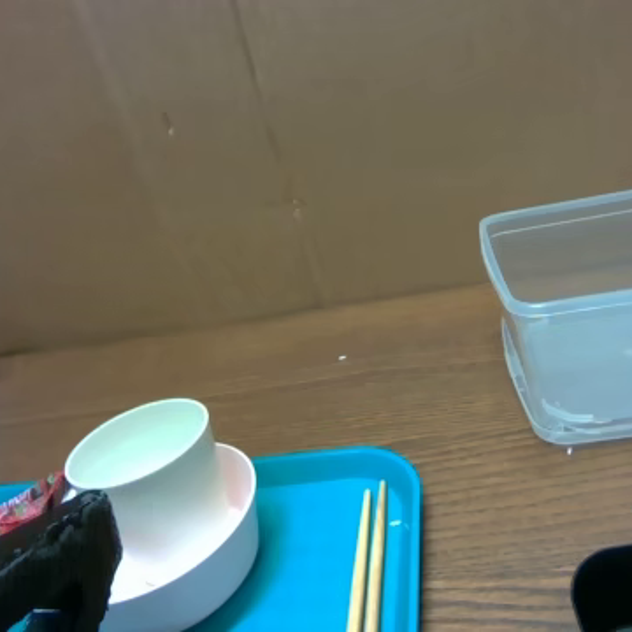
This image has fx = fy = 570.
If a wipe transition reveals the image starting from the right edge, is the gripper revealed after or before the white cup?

before

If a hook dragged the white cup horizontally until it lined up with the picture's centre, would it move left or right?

right

